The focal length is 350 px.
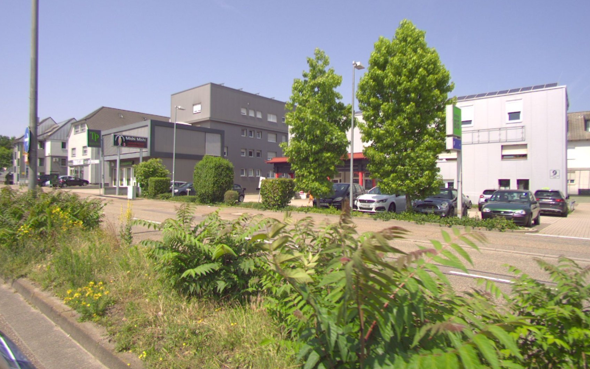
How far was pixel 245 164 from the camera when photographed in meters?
49.1

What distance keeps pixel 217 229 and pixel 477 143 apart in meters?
26.4

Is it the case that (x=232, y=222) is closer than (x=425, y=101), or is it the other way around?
(x=425, y=101)

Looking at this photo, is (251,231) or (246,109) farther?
(246,109)

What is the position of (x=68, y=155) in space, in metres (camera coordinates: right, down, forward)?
(-36.88, -4.63, 55.29)

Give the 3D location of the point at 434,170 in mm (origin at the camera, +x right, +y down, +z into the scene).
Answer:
(5249, -506, 13352)

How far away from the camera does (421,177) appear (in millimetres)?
13490

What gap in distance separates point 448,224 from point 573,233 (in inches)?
144

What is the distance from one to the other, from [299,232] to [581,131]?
4822 centimetres

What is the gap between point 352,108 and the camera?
15.9 metres

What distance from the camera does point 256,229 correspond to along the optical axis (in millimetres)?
12664

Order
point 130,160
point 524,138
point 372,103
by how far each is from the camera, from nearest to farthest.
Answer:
point 372,103 < point 524,138 < point 130,160

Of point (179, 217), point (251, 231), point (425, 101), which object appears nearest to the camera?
point (251, 231)

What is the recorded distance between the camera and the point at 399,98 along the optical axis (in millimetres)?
13106

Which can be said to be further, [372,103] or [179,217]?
[179,217]

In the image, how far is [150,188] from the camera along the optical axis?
25983 mm

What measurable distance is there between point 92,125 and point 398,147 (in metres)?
50.9

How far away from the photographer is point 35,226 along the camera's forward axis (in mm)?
6536

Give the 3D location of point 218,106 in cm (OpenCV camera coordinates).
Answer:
(-1011, -1004, 4546)

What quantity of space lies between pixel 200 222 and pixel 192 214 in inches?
150

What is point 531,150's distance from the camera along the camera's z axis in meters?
27.8

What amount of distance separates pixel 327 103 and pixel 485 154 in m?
19.9

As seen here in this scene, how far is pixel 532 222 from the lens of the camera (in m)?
12.4
